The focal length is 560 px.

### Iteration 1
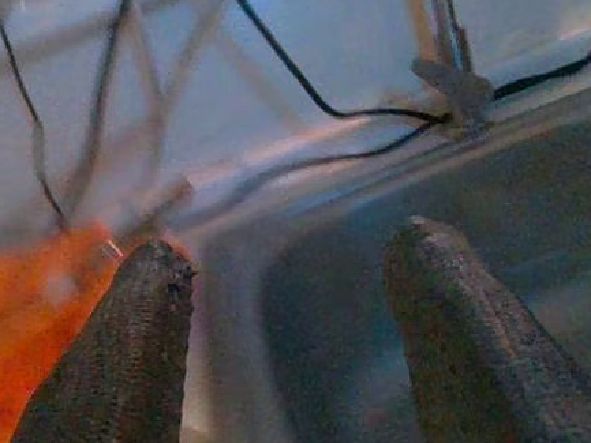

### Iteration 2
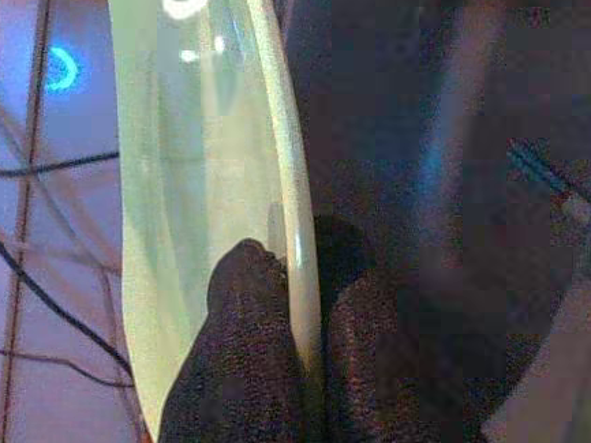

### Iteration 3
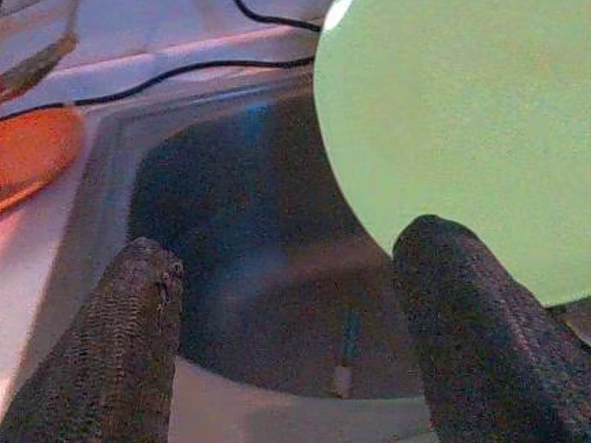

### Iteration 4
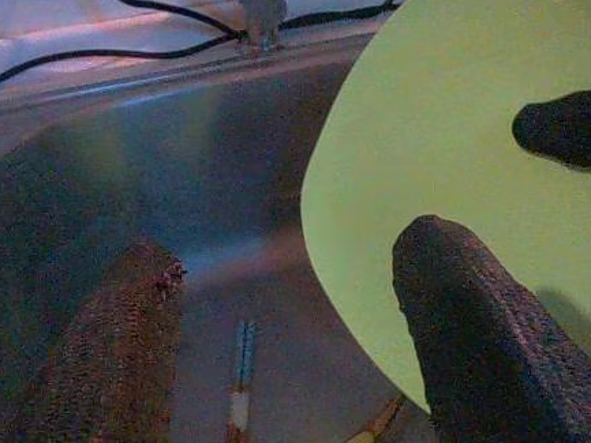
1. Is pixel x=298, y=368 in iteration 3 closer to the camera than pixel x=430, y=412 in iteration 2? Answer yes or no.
No
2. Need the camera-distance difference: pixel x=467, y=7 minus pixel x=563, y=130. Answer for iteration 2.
9 cm
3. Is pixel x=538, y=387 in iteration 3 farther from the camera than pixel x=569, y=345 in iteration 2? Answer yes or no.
No
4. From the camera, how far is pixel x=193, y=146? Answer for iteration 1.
52 cm
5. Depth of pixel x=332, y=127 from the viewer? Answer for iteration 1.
53 cm
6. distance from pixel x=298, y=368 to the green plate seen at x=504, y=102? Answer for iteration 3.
27 cm
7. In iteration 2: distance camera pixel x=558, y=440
14 cm
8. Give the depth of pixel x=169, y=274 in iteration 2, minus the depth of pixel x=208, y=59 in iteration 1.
-27 cm
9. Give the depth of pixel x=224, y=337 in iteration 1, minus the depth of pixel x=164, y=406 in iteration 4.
25 cm
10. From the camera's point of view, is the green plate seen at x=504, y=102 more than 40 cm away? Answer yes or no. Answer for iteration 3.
No
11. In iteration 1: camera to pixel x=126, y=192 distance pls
52 cm
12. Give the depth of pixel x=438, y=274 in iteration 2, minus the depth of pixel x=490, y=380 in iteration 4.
39 cm
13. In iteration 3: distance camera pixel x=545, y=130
23 cm
